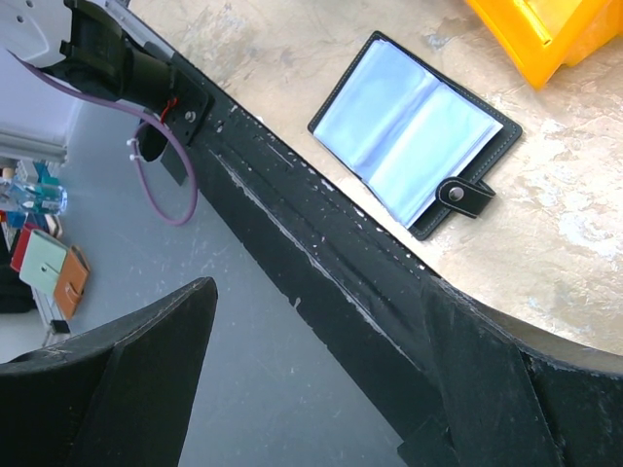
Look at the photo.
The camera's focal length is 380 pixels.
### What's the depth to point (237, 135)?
42.8 cm

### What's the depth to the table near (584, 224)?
23.1 cm

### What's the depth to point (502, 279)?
25.7 cm

